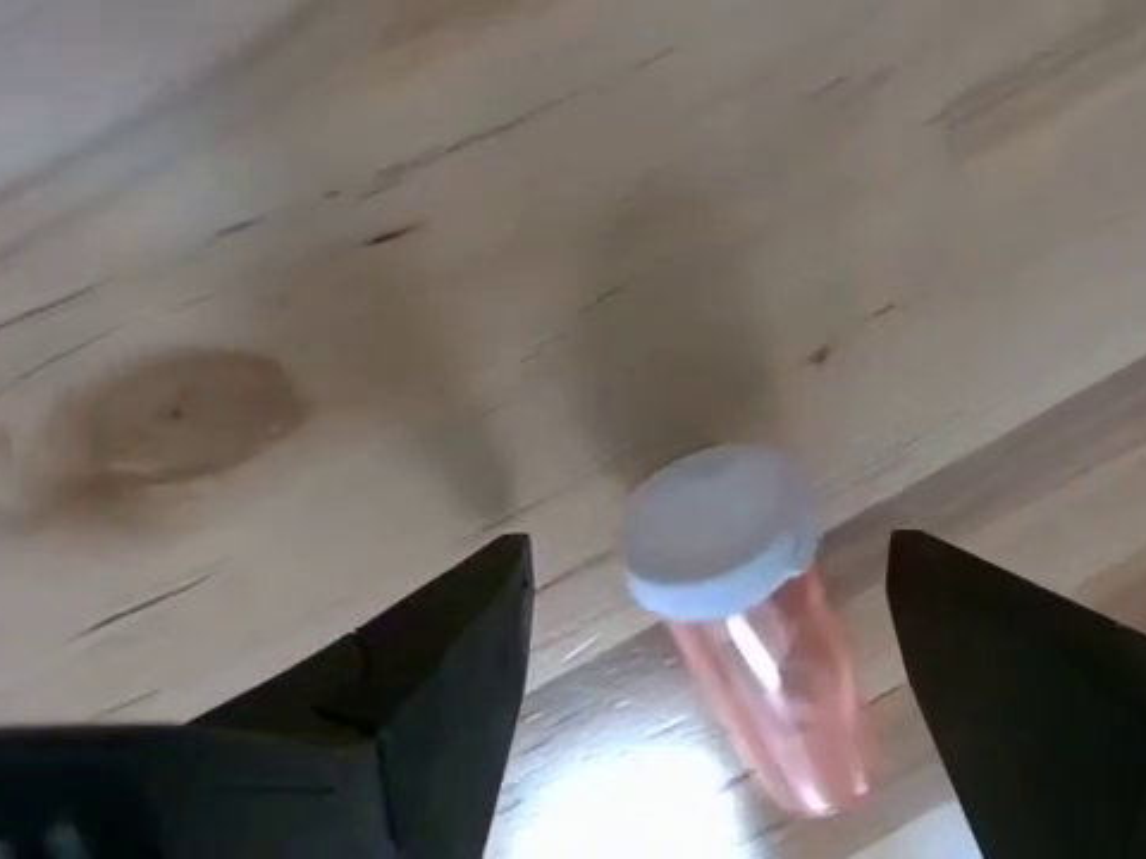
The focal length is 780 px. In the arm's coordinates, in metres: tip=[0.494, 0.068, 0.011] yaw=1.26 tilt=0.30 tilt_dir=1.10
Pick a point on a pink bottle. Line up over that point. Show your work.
Pink bottle: pixel (760, 643)
Spot straight below the gripper: (725, 560)
Gap right in the image ≈ 0.006 m
Gap up in the image ≈ -0.015 m
Image right, in the arm's axes = (cos(yaw), sin(yaw)) = (cos(1.26), sin(1.26)) = (0.306, 0.952)
Image up, in the arm's axes = (-sin(yaw), cos(yaw)) = (-0.952, 0.306)
Move = gap right × image right + gap up × image up = 0.006 × (0.306, 0.952) + (-0.015) × (-0.952, 0.306) = (0.016, 0.001) m
Goal = tip + move = (0.494, 0.068) + (0.016, 0.001) = (0.510, 0.069) m
Length of the move = √(0.016² + 0.001²) = 0.016 m
Lined up to begin with (within 0.02 m)? 0.016 < 0.02, so yes
